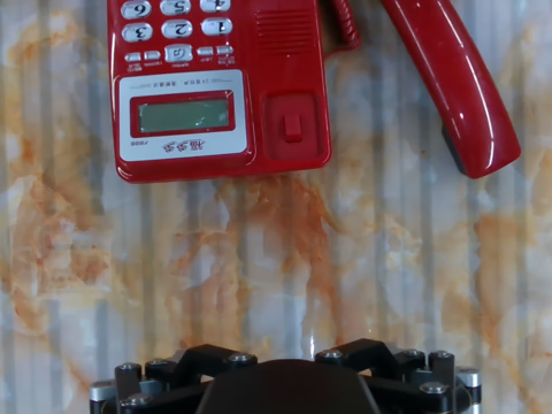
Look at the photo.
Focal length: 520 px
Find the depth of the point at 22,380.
44cm.

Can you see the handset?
Yes.

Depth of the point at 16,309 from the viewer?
44cm.

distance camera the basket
The camera can't see the basket from here.

